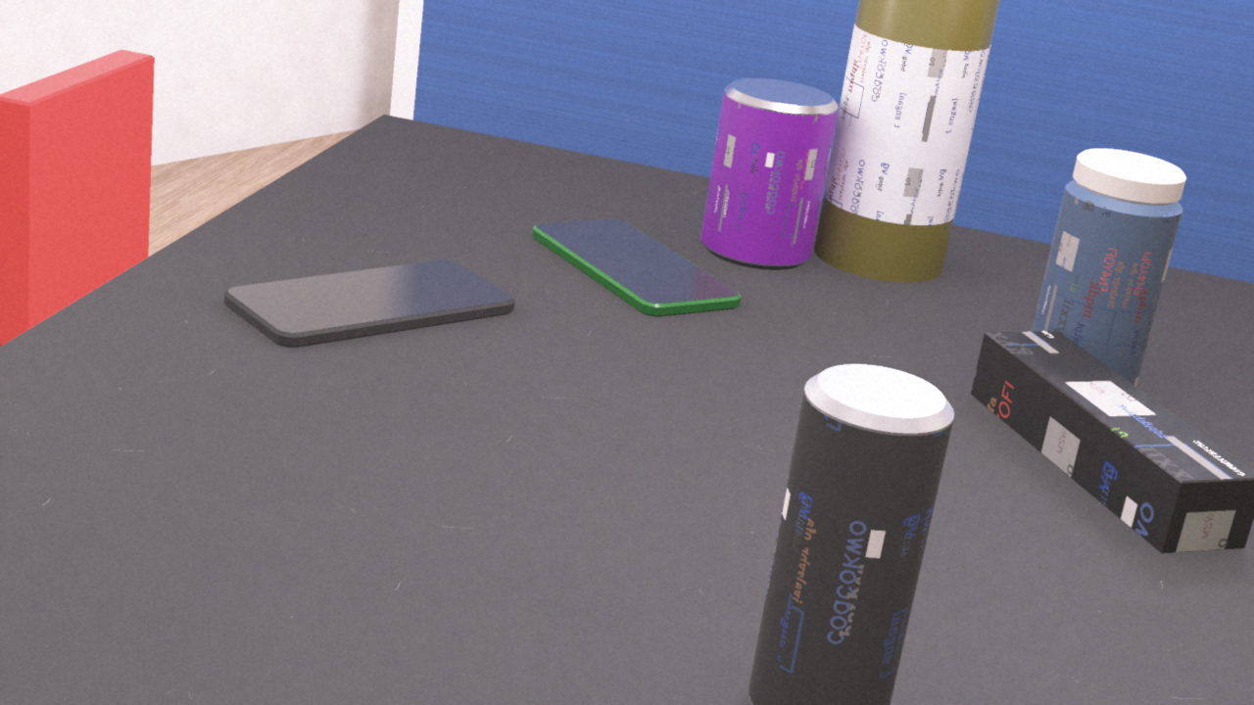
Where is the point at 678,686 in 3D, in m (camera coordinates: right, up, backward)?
(0.020, -0.128, -0.670)

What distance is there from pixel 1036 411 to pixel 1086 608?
17.5 centimetres

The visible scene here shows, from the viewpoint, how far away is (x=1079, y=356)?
3.128ft

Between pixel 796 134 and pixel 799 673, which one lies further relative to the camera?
pixel 796 134

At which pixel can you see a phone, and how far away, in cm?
(636,267), 108.5 cm

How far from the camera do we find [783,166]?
1110 mm

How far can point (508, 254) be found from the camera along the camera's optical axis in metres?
1.102

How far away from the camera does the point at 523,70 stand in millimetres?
1439

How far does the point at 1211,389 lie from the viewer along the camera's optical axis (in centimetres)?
104.5

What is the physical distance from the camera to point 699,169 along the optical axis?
4.703 ft

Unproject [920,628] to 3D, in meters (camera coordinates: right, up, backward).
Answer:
(0.123, -0.115, -0.736)

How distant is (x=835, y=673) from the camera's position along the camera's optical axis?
2.065 feet

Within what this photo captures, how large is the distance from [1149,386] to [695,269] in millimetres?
282

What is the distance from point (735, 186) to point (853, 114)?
9.1 centimetres

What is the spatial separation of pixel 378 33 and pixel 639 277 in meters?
2.845

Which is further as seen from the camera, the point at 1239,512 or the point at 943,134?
the point at 943,134

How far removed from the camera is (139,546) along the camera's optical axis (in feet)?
2.339
